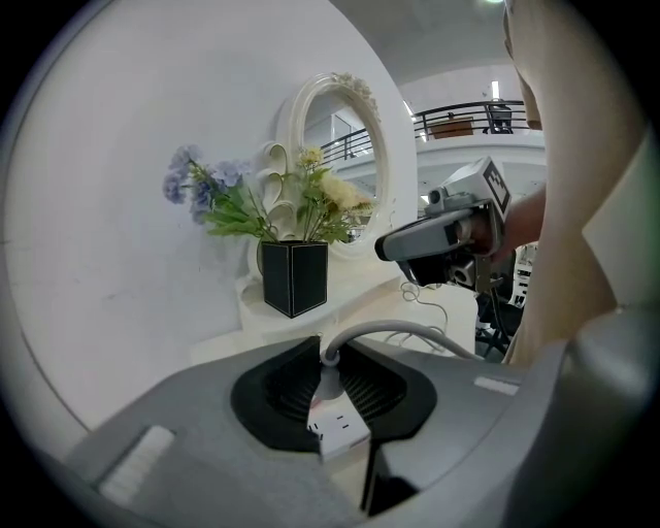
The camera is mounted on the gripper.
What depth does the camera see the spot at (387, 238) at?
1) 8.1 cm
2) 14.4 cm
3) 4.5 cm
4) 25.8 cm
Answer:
2
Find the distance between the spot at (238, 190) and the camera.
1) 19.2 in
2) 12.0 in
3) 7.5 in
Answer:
3
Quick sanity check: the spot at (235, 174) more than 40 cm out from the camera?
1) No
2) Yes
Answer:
1
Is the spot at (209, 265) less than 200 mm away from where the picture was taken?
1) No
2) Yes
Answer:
1
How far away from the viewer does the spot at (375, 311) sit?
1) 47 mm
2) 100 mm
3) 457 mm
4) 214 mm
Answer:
3
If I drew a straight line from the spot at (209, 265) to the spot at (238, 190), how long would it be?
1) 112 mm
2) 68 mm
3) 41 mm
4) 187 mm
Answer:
4
